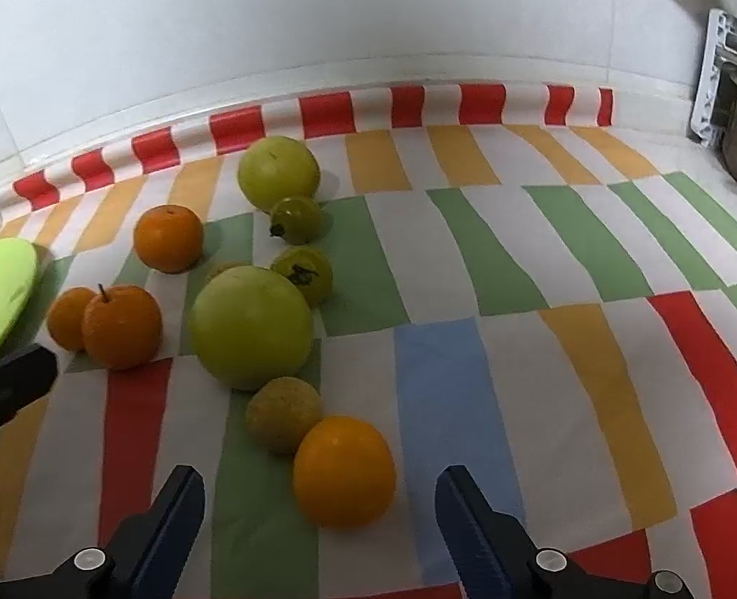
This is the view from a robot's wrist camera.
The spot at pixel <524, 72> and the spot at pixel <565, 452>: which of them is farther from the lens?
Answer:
the spot at pixel <524, 72>
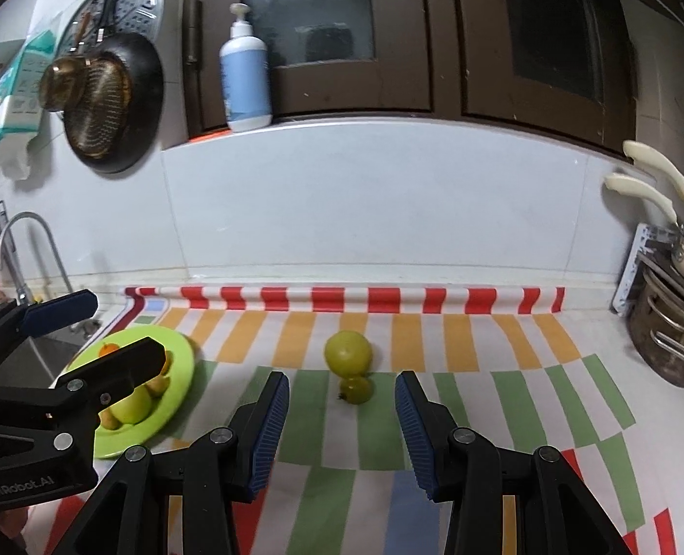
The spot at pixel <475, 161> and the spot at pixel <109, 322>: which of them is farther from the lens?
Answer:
the spot at pixel <109, 322>
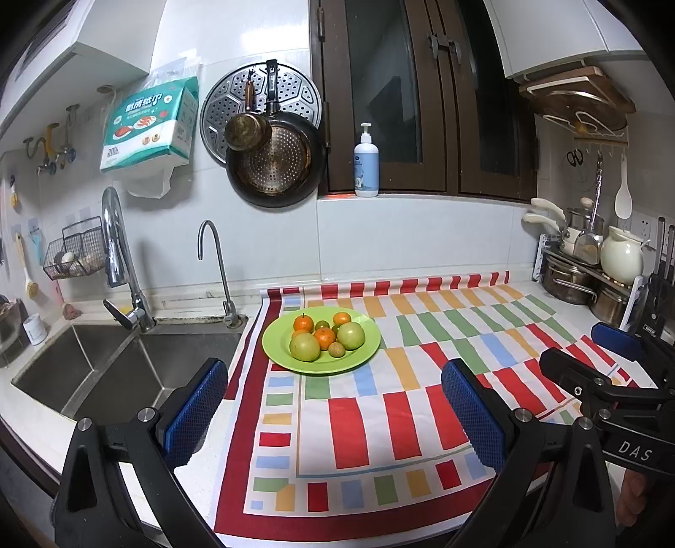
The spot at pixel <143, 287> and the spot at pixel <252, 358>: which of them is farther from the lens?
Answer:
the spot at pixel <143, 287>
